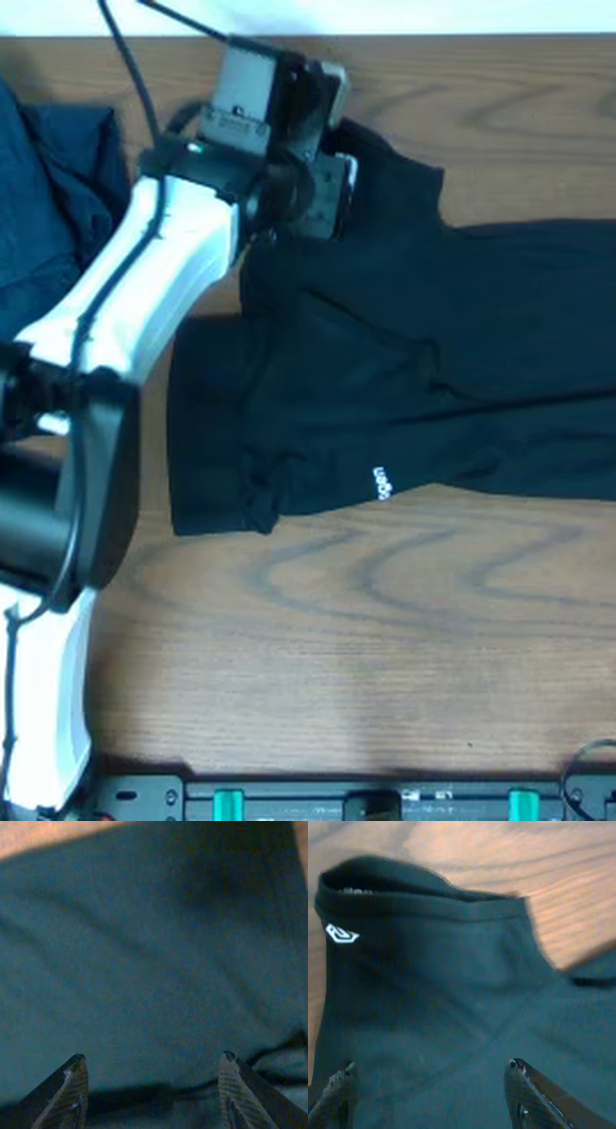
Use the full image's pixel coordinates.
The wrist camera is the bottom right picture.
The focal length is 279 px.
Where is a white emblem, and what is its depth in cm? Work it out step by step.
Pixel: (341, 936)
Edges: (325, 930), (354, 940)
Size in pixels = √((354 - 325)² + (940 - 930)²) = 31 px
Physical size ≈ 2.0 cm
Distance from the camera = focal length · physical size / size in pixels = 279 · 2.0 / 31 = 18.0 cm
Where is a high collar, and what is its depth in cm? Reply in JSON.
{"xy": [412, 894], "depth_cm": 18.9}
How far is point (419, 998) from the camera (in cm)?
18.1
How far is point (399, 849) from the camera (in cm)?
20.1
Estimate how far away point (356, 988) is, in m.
0.176
